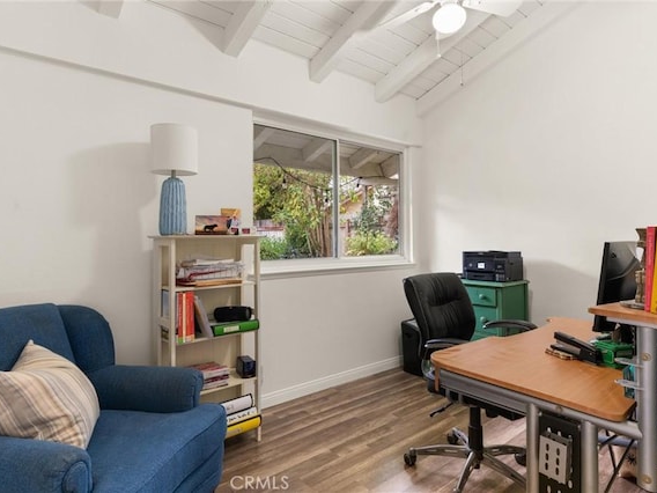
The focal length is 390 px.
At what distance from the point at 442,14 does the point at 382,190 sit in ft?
5.82

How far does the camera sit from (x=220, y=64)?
2618 millimetres

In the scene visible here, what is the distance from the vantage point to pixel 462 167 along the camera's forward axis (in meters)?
3.81

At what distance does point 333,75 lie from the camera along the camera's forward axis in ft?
10.7

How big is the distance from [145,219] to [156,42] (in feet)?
3.52

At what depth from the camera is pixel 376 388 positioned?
3.27 metres

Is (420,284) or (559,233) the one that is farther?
(559,233)

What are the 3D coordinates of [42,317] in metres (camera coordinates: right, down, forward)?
(-1.33, 0.33, 1.80)

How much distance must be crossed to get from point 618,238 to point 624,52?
136 cm

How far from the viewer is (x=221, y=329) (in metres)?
2.28

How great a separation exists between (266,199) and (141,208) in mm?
992

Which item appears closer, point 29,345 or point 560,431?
point 560,431

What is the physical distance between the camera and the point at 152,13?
2.33m

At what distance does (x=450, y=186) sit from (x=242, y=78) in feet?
7.32

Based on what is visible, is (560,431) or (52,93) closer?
(560,431)

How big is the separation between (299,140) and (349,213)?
83 cm

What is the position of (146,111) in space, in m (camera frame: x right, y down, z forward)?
(-1.11, -0.82, 2.36)

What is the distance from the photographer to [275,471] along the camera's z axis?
2.08 meters

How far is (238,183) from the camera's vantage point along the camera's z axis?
2766 millimetres

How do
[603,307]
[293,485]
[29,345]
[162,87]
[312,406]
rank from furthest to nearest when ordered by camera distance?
1. [312,406]
2. [162,87]
3. [293,485]
4. [29,345]
5. [603,307]

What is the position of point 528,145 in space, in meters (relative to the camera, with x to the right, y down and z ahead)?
(1.69, -0.86, 3.37)

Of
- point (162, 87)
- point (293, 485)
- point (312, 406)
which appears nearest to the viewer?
point (293, 485)

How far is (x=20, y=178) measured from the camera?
1.97 metres
